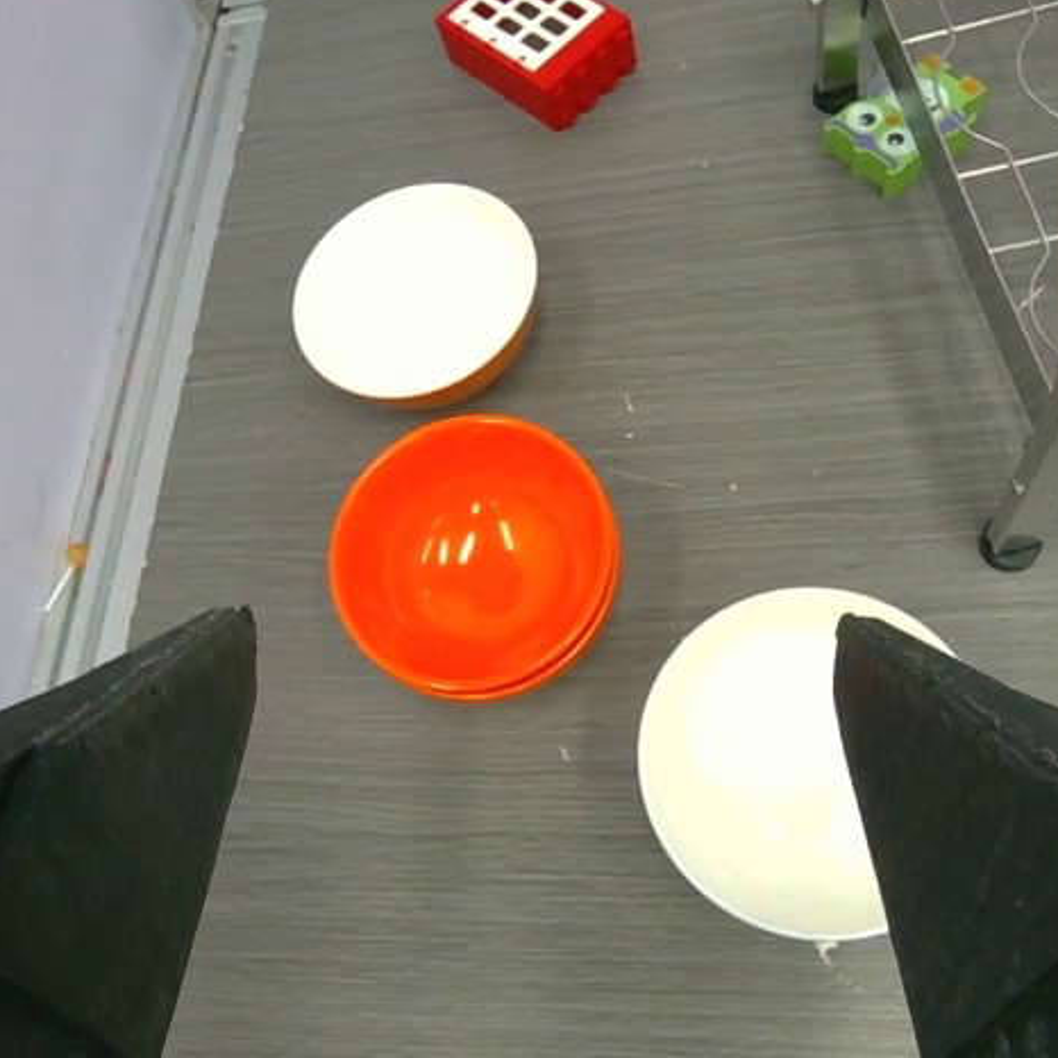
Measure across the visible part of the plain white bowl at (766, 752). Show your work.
True span ≈ 11.4 cm
Edge pixels: (740, 920), (821, 589)
Apparent span = sqrt((821 - 740)^2 + (920 - 589)^2) = 341 px
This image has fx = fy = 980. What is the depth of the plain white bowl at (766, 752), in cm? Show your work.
Distance = focal length * true span / apparent span = 980 * 11.4 / 341 = 32.8 cm
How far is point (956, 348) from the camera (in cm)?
44.2
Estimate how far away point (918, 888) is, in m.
0.115
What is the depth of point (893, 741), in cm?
12.3
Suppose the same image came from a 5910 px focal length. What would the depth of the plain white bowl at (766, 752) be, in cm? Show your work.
Distance = focal length * true span / apparent span = 5910 * 11.4 / 341 = 197.6 cm
